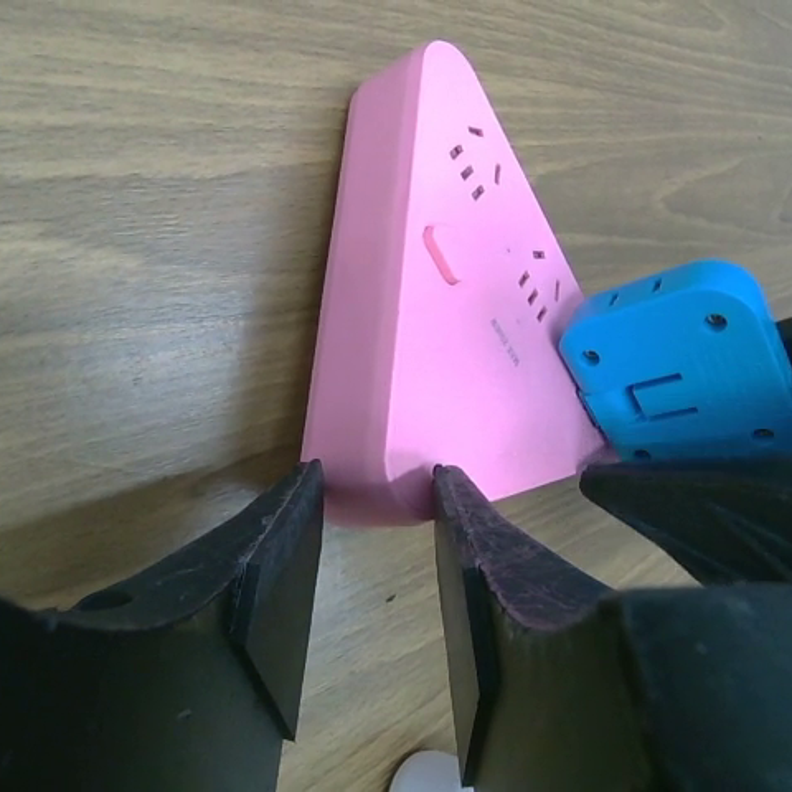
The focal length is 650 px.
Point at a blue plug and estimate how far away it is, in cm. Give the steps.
Pixel: (674, 355)
Edges: (587, 411), (780, 343)
Apparent span = sqrt((780 - 587)^2 + (411 - 343)^2) = 205 px
Real span ≈ 5.8 cm
Distance = focal length * real span / apparent span = 650 * 5.8 / 205 = 18.4 cm
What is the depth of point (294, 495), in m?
0.124
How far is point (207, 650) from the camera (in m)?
0.071
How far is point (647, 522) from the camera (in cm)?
18.9
